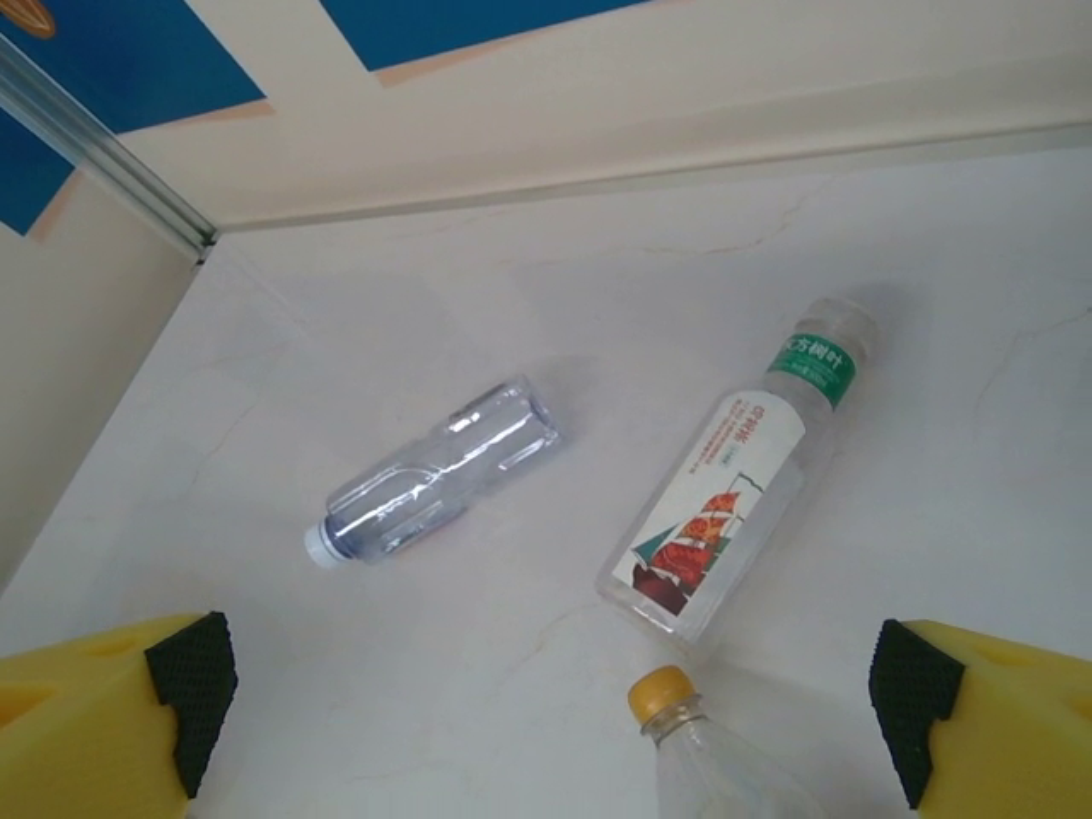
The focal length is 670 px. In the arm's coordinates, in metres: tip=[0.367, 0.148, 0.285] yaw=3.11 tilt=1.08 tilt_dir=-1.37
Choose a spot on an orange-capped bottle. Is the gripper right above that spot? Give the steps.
Orange-capped bottle: pixel (717, 751)
Going straight down, the gripper lands at: (770, 772)
Gap right in the image ≈ -0.021 m
Gap up in the image ≈ 0.007 m
Image right, in the arm's axes = (cos(yaw), sin(yaw)) = (cos(3.11), sin(3.11)) = (-1.000, 0.032)
Image up, in the arm's axes = (-sin(yaw), cos(yaw)) = (-0.032, -1.000)
Move = gap right * image right + gap up * image up = -0.021 * (-1.000, 0.032) + 0.007 * (-0.032, -1.000) = (0.021, -0.008) m
Target = tip + move = (0.367, 0.148) + (0.021, -0.008) = (0.388, 0.140) m
Length of the move = sqrt(0.021^2 + (-0.008)^2) = 0.022 m
Lined up (within 0.02 m)? 0.022 >= 0.02, so no
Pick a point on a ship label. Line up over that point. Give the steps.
Ship label: pixel (734, 495)
Going straight down, the gripper lands at: (770, 772)
Gap right in the image ≈ 0.005 m (measured in the arm's xy plane; from this camera angle, the point appears left of the landing spot)
Gap up in the image ≈ 0.111 m
Image right, in the arm's axes = (cos(yaw), sin(yaw)) = (cos(3.11), sin(3.11)) = (-1.000, 0.032)
Image up, in the arm's axes = (-sin(yaw), cos(yaw)) = (-0.032, -1.000)
Move = gap right * image right + gap up * image up = 0.005 * (-1.000, 0.032) + 0.111 * (-0.032, -1.000) = (-0.009, -0.111) m
Target = tip + move = (0.367, 0.148) + (-0.009, -0.111) = (0.358, 0.037) m
Length of the move = sqrt((-0.009)^2 + (-0.111)^2) = 0.111 m
Lined up before the move (within 0.02 m)? 0.111 >= 0.02, so no
